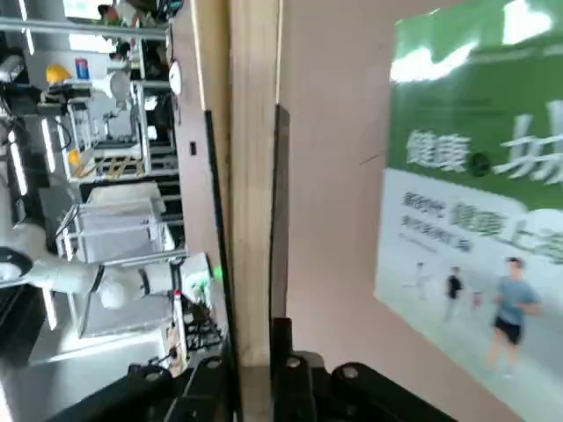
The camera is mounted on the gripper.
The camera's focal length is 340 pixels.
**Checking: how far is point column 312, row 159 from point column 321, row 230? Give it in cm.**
I get 10.4 cm.

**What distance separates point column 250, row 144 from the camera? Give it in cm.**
Around 9.4 cm.

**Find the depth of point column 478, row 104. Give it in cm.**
Roughly 20.7 cm.

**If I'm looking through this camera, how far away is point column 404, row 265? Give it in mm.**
I'd estimate 289 mm.

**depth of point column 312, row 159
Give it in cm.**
I'd say 49.3 cm.

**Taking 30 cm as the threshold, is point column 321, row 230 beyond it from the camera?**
Yes

